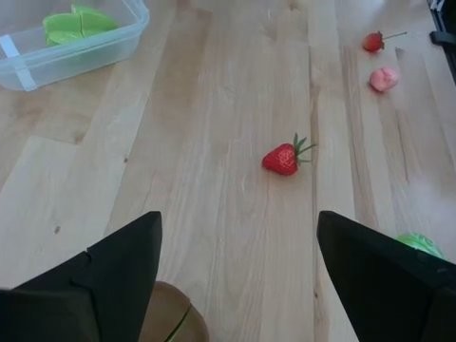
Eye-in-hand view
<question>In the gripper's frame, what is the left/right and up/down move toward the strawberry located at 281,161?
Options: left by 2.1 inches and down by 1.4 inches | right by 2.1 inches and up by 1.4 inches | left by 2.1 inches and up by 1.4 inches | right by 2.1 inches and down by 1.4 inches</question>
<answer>right by 2.1 inches and down by 1.4 inches</answer>
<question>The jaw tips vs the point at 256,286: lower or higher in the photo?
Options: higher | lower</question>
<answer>higher</answer>
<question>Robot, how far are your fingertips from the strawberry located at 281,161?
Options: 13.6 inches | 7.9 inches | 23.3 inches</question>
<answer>7.9 inches</answer>
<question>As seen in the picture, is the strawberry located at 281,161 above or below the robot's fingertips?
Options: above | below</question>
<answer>above</answer>
